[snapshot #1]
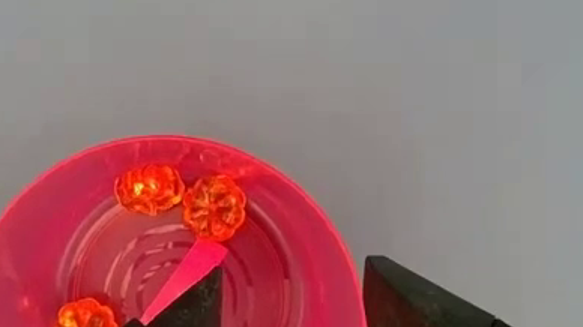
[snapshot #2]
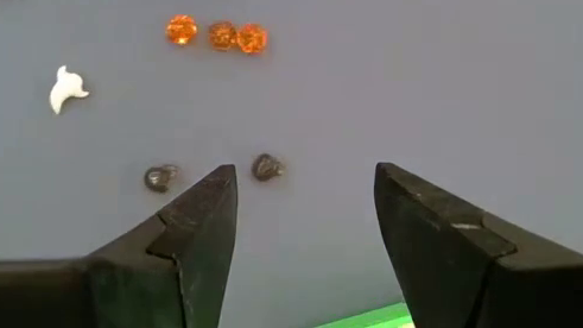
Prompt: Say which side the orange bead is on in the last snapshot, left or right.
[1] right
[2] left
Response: [2] left

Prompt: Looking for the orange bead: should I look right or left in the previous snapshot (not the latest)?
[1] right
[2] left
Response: [2] left

